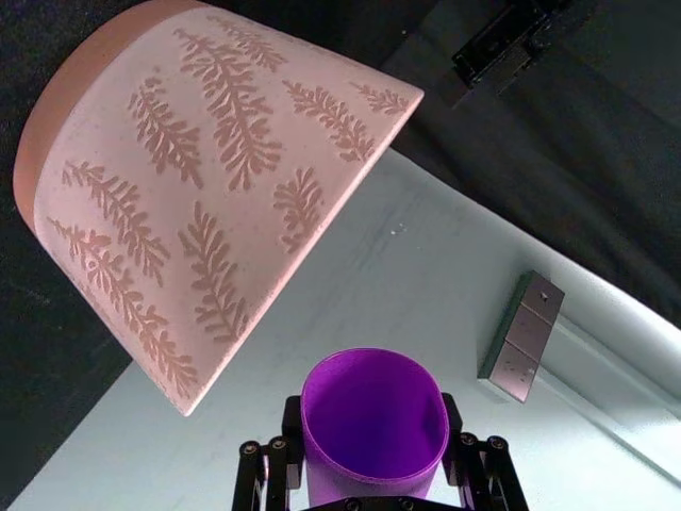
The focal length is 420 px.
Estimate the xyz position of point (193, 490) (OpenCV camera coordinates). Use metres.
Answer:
(-0.221, 0.353, 0.626)

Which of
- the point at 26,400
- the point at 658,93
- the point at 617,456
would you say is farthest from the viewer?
the point at 617,456

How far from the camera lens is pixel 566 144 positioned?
0.778m

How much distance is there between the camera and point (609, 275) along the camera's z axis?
2.849 ft

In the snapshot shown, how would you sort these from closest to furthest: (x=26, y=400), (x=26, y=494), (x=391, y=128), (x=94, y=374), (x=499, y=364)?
(x=391, y=128), (x=26, y=400), (x=94, y=374), (x=26, y=494), (x=499, y=364)

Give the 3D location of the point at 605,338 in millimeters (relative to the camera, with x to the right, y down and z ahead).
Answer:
(576, 177, 899)

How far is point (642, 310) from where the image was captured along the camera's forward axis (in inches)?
34.88

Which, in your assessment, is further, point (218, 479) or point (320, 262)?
point (320, 262)

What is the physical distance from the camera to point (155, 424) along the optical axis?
0.638 meters

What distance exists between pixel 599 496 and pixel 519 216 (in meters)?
0.567

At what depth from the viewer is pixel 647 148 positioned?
2.334 ft

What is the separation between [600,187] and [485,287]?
290mm

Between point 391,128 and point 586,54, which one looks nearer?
point 391,128

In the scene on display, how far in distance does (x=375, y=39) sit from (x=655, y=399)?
3.223ft

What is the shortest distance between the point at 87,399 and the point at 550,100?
0.807 metres

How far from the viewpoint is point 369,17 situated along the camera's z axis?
34.9 centimetres

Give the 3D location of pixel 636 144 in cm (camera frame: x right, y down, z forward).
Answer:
(51.2, -19.3, 71.6)

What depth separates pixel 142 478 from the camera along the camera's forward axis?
613mm

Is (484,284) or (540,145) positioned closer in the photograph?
(540,145)

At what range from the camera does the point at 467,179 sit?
83.4 cm

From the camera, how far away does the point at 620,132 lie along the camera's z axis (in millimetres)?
716

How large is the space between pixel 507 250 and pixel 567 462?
43.5 centimetres

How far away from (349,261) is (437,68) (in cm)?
40.5
